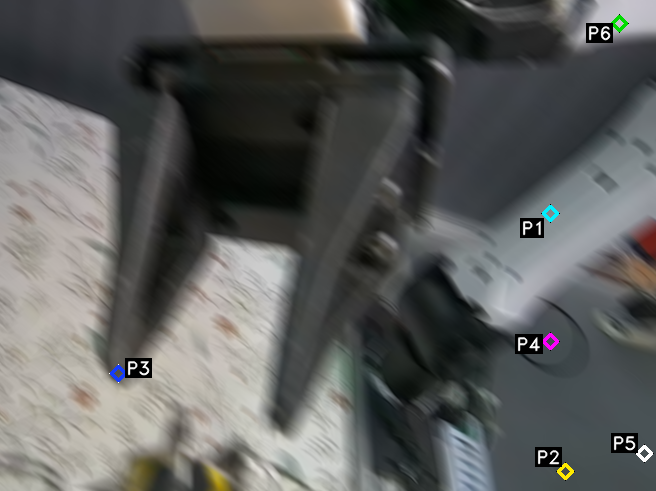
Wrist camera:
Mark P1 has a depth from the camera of 46.1 cm.
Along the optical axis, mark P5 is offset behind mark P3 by 57.8 cm.
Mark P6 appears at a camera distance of 28.4 cm.
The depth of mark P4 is 77.0 cm.
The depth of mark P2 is 63.9 cm.
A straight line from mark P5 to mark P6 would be 56.1 cm long.
